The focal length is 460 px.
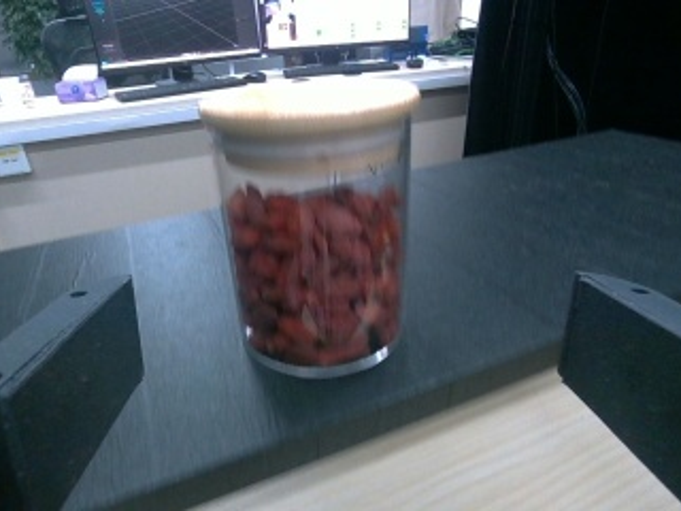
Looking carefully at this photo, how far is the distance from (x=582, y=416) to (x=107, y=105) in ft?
5.088

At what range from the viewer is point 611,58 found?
124.1cm

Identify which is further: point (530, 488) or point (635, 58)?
point (635, 58)

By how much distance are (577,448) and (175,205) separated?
1.453 metres

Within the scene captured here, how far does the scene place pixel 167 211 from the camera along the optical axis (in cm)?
155.9

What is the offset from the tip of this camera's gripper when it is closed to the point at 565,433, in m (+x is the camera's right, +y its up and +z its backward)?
(0.169, -0.129, -0.249)

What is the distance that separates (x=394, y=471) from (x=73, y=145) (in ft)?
4.742

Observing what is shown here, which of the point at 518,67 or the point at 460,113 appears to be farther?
the point at 460,113

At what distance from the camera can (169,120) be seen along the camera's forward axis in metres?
1.425

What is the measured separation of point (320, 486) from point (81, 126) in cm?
140.5

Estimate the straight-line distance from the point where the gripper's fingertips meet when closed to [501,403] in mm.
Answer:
329

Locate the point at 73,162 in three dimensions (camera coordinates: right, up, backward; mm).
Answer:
(-841, 291, -1399)

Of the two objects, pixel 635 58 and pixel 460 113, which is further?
pixel 460 113

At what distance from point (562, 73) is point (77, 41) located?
208.2 cm

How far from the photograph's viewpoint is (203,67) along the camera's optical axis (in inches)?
72.09

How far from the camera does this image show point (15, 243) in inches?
56.61

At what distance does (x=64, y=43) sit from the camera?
6.886 ft

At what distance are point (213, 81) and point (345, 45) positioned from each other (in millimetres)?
594

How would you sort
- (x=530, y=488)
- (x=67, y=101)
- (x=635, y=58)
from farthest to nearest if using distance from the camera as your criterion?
(x=67, y=101)
(x=635, y=58)
(x=530, y=488)

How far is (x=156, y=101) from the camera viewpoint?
1480mm

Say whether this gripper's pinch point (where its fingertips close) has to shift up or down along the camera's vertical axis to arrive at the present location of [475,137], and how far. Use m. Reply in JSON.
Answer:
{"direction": "up", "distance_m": 0.374}

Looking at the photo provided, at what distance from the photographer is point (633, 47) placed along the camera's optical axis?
1.198m

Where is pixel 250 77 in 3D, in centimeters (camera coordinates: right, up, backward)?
(-33.3, 65.1, -167.2)

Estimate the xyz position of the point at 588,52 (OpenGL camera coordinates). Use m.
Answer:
(0.663, 0.546, -1.274)

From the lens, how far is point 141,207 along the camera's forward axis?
1523 mm

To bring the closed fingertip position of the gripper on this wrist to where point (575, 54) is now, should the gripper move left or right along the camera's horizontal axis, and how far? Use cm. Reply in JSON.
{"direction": "right", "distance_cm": 63.9}

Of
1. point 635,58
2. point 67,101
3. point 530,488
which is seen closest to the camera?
point 530,488
